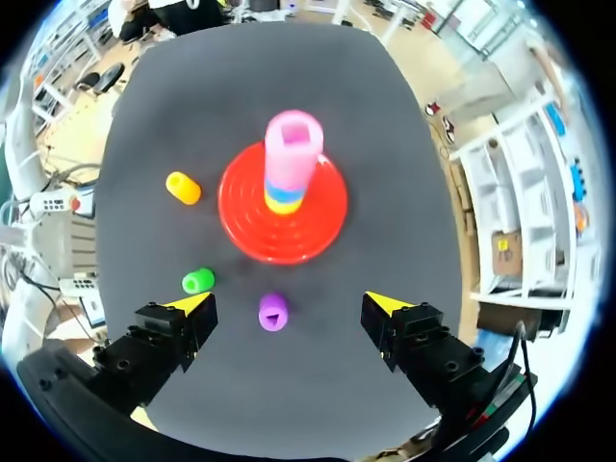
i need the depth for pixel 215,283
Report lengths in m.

0.249

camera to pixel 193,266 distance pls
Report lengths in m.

0.250

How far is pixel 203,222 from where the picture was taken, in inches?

10.2

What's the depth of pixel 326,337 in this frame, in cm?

25.4

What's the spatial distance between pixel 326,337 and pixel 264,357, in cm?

9.4

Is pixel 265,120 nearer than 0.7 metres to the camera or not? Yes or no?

Yes.

